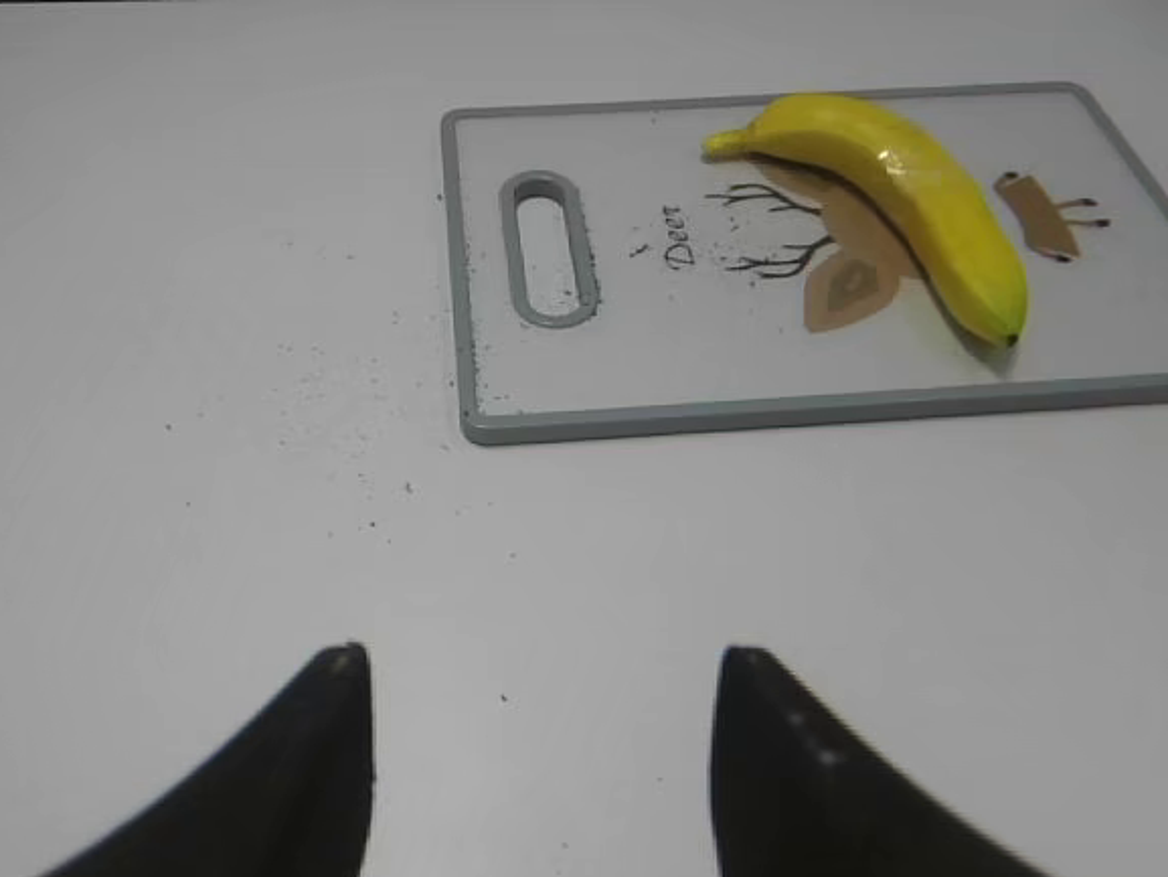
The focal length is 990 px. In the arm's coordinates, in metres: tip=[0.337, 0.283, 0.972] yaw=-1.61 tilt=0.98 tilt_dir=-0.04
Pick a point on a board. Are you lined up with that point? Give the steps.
Board: pixel (652, 325)
Spot straight below the gripper: below the picture
Gap right in the picture ≈ 0.053 m
Gap up in the picture ≈ 0.269 m
Picture right, in the arm's axes = (cos(yaw), sin(yaw)) = (cos(-1.61), sin(-1.61)) = (-0.039, -0.999)
Picture up, in the arm's axes = (-sin(yaw), cos(yaw)) = (0.999, -0.039)
Move = gap right × picture right + gap up × picture up = 0.053 × (-0.039, -0.999) + 0.269 × (0.999, -0.039) = (0.267, -0.063) m
Goal = tip + move = (0.337, 0.283) + (0.267, -0.063) = (0.604, 0.220) m
Distance to move = √(0.267² + (-0.063)²) = 0.274 m
Lined up (within 0.02 m)? 0.274 ≥ 0.02, so no
